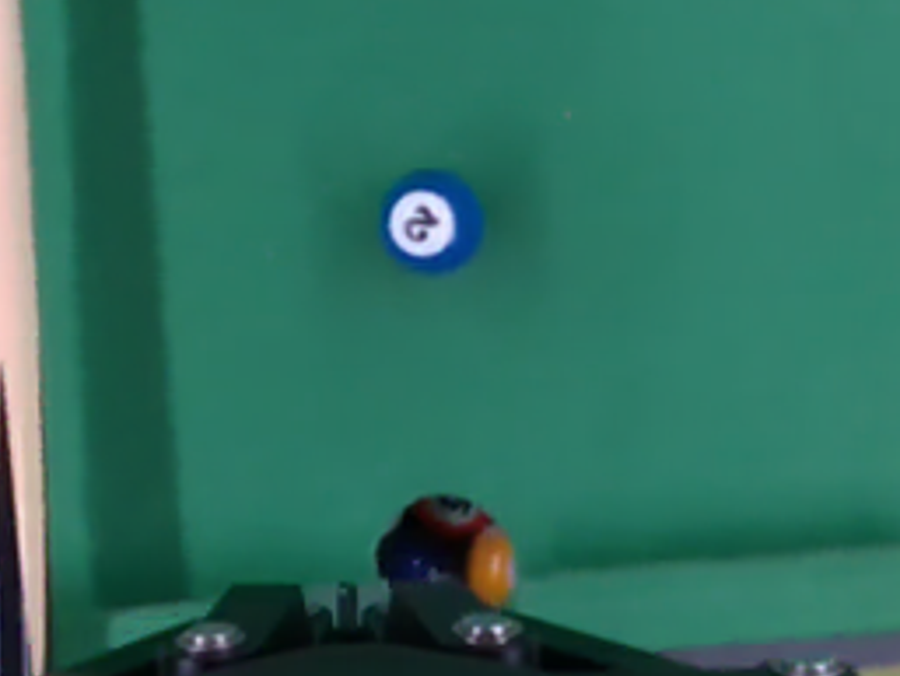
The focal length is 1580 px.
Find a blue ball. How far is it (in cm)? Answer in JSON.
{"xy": [428, 222], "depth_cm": 36.4}
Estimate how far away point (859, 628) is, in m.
0.369
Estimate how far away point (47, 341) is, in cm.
38.8
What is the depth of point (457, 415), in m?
0.389
